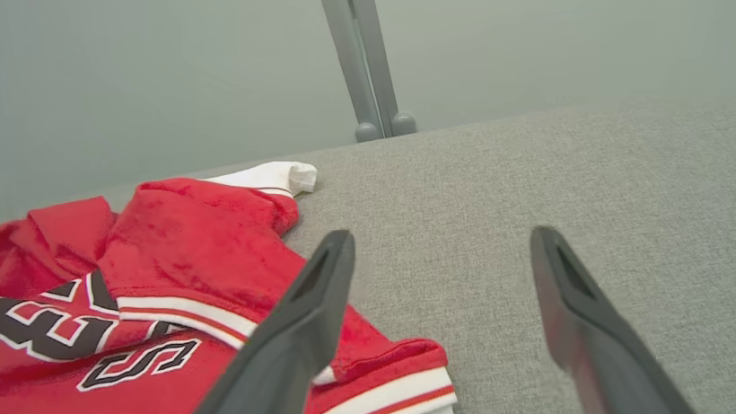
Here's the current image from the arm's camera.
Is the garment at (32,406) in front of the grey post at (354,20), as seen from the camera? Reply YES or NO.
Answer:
YES
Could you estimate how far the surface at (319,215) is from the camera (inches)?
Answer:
14.0 inches
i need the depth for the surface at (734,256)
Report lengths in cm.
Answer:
23.4 centimeters
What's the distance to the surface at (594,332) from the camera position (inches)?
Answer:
2.9 inches
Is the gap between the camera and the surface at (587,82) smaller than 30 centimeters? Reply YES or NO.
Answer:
NO
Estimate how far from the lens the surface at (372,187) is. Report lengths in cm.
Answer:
37.5 centimeters
